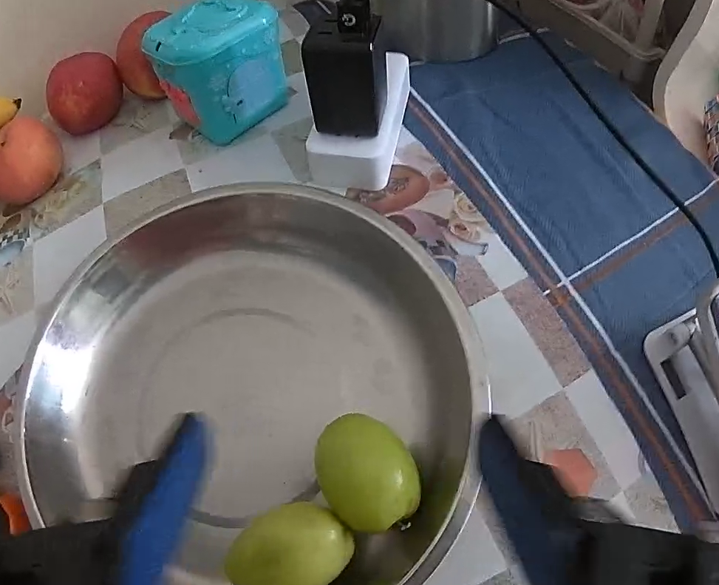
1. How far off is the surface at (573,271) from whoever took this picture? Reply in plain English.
Its depth is about 23.9 cm.
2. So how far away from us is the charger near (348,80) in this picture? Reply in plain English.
The charger near (348,80) sits about 21.9 cm away.
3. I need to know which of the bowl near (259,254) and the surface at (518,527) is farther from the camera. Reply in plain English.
The bowl near (259,254).
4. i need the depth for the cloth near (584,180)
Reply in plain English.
Looks like 27.1 cm.
